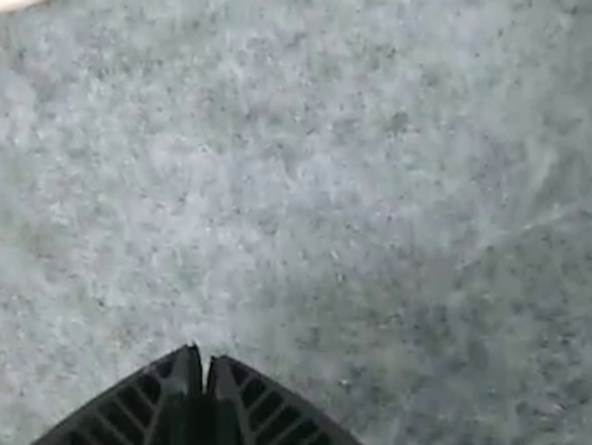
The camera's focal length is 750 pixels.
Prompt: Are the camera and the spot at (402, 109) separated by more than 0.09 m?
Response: yes

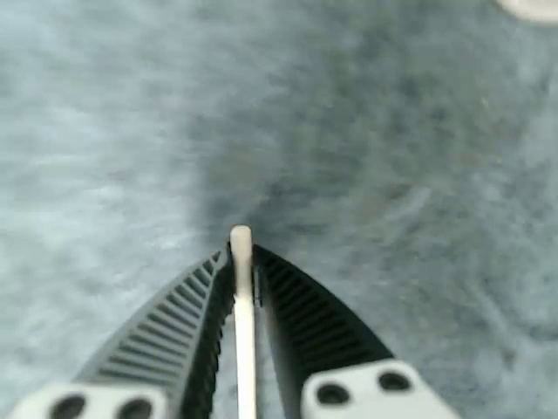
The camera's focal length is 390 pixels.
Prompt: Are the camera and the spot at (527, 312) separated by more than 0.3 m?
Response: no

